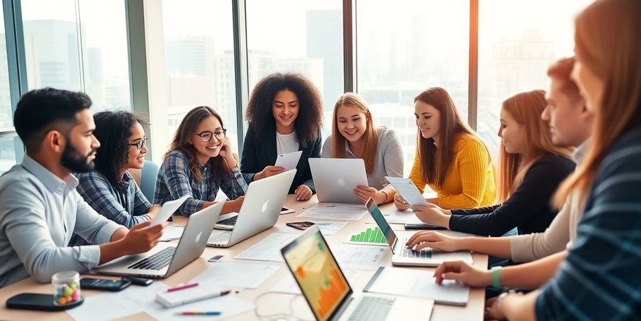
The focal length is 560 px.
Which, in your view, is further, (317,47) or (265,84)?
(317,47)

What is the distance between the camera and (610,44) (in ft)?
2.80

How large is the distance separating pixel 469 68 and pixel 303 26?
144cm

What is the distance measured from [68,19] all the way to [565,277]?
4122mm

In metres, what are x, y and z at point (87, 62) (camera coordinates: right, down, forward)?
(-1.81, -0.76, 4.31)

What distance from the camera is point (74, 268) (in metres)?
1.71

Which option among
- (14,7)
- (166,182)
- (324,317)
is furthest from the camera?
(14,7)

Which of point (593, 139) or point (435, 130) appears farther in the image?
point (435, 130)

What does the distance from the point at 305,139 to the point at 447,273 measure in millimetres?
2086

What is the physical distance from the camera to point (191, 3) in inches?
192

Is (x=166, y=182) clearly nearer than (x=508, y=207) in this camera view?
No

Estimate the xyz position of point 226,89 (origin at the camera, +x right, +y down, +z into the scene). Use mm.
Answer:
(-848, -646, 5023)

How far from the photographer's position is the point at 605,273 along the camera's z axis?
817 mm

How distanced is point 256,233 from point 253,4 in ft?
10.3

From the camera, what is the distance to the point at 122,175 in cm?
264

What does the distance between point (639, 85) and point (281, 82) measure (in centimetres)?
290

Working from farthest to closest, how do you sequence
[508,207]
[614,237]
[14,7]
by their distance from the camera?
[14,7]
[508,207]
[614,237]

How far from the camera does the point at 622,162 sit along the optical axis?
826 millimetres

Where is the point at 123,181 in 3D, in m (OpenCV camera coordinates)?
(-0.94, 0.10, 2.65)

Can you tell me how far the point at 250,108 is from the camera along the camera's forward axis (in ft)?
12.0

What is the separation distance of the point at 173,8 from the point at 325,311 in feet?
13.4

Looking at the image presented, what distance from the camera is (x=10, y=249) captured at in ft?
5.79

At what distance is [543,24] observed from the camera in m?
4.04
